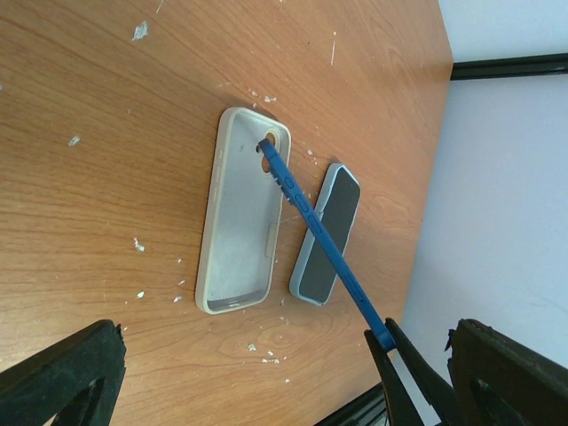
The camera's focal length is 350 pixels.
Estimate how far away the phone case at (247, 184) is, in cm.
26.6
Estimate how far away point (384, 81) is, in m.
0.470
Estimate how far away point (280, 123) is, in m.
0.279
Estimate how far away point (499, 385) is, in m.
0.072
